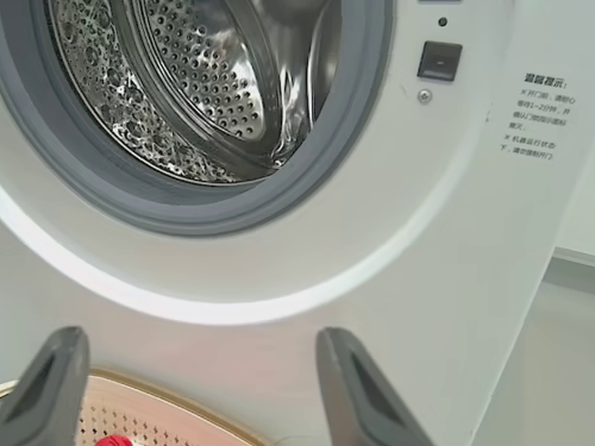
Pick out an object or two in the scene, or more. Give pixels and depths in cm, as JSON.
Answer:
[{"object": "steel drum", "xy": [192, 42], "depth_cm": 74.9}]

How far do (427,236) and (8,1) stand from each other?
0.352 m

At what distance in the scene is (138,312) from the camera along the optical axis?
19.45 inches

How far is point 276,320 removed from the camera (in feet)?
1.491

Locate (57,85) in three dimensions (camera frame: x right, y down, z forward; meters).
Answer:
(-0.207, -0.122, 0.496)

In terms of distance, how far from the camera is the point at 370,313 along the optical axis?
42.8 cm

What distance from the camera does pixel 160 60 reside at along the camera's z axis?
0.763 meters

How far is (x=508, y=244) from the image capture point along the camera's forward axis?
381 millimetres

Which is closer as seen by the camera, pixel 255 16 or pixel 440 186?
pixel 440 186

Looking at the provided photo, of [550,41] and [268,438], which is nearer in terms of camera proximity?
[550,41]

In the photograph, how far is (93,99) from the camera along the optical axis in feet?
2.164

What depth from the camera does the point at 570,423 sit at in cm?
76.3

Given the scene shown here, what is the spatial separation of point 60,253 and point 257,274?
18.9cm

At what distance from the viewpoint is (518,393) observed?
31.50 inches

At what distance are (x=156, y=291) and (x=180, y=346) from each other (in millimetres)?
52

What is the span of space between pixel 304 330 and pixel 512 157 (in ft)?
0.609

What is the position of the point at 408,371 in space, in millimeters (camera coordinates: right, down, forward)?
(79, 109, 442)

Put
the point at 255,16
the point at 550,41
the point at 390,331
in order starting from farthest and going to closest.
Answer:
1. the point at 255,16
2. the point at 390,331
3. the point at 550,41
